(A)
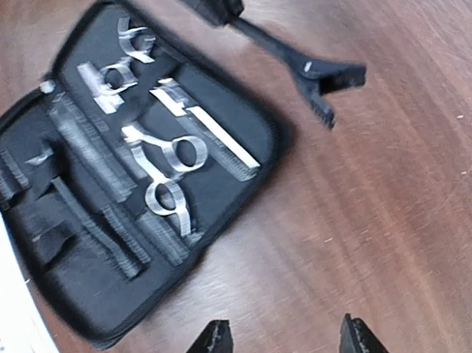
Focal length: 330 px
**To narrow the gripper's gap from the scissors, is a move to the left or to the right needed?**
left

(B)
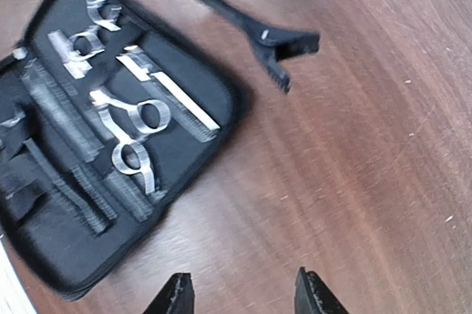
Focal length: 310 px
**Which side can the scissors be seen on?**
left

